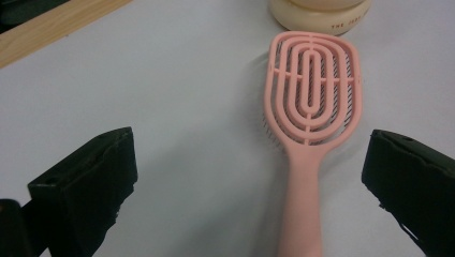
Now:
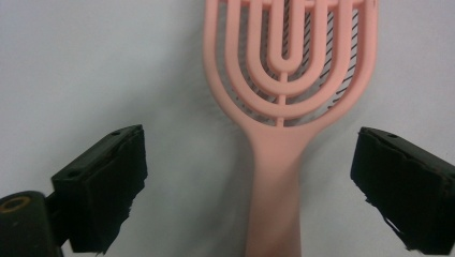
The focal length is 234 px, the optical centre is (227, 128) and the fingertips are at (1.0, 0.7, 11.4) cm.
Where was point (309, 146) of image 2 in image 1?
[325, 160]
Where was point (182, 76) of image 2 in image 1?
[241, 117]
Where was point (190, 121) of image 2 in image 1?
[244, 145]
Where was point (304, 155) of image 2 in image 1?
[321, 168]
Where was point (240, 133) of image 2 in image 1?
[280, 152]
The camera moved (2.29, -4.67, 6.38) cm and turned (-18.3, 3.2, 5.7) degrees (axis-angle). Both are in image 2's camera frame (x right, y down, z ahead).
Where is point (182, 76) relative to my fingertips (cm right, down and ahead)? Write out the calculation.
Same point in image 1: (241, 117)
Lens distortion: small
Without the rotation = (241, 117) rotated by (18.3, -3.2, -5.7) degrees = (223, 38)
Parallax in x = 223 - 182 = 41 px
Pixels from centre = 223 - 227 = -4 px
Depth = (focal length * move right - pixels from centre * move ahead) / parallax = (234 * 2.29 - (-4) * 6.38) / 41 = (535.86 - (-25.52)) / 41 = 561.38 / 41 = 13.7 cm
Right of the camera = (x - centre x) * depth / focal length = (182 - 227) * 13.7 / 234 = -2.6 cm
Down from the camera = (y - centre y) * depth / focal length = (76 - 128) * 13.7 / 234 = -3.0 cm
From the fingertips = (right, down, depth) - fingertips = (-2.6, -3.0, 13.7) - (1.0, 0.7, 11.4) = (-3.6, -3.7, 2.3) cm
Would closing now pinch that exact spot? no
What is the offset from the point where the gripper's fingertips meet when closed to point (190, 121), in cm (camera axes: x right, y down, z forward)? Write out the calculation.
Same point in image 1: (244, 145)
Lens distortion: small
Without the rotation = (244, 145) rotated by (18.3, -3.2, -5.7) degrees = (229, 68)
Parallax in y = 68 - 121 = -53 px
Pixels from centre = 68 - 128 = -60 px
Depth = (focal length * move down - pixels from centre * move ahead) / parallax = (234 * (-4.67) - (-60) * 6.38) / (-53) = (-1092.78 - (-382.8)) / (-53) = -709.98 / (-53) = 13.4 cm
Right of the camera = (x - centre x) * depth / focal length = (190 - 227) * 13.4 / 234 = -2.1 cm
Down from the camera = (y - centre y) * depth / focal length = (121 - 128) * 13.4 / 234 = -0.4 cm
From the fingertips = (right, down, depth) - fingertips = (-2.1, -0.4, 13.4) - (1.0, 0.7, 11.4) = (-3.1, -1.1, 2.0) cm
Would closing now pinch that exact spot? no
